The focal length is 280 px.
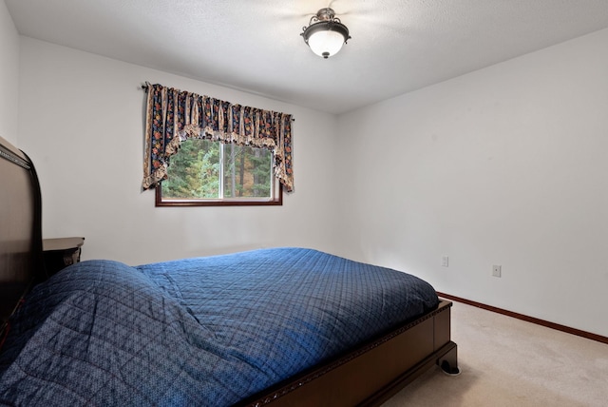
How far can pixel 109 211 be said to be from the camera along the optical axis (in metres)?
2.64

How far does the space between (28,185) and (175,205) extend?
165 cm

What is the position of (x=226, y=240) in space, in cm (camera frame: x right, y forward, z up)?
(-91, 330, -43)

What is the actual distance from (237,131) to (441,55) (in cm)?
224

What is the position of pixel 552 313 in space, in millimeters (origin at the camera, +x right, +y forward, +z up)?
(2117, 2398, -935)

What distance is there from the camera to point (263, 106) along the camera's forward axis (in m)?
3.61

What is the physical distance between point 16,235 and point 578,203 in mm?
3558

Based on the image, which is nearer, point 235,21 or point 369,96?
point 235,21

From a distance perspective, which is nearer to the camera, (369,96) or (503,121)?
(503,121)

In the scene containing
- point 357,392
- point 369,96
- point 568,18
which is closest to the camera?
point 357,392

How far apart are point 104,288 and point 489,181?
3.14 meters

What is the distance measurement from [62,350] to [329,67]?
2.85 m

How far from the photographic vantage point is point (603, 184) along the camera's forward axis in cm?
217

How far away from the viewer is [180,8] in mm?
1932

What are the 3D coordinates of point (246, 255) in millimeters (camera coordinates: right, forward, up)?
(-470, 2301, -423)

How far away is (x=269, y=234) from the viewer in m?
3.66

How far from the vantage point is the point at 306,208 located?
4.04 m

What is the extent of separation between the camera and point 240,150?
11.6 ft

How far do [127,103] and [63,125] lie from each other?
56 cm

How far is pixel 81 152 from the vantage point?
252 centimetres

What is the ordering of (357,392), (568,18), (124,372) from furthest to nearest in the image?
(568,18) → (357,392) → (124,372)

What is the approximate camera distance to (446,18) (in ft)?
6.72

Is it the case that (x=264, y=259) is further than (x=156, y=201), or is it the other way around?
(x=156, y=201)
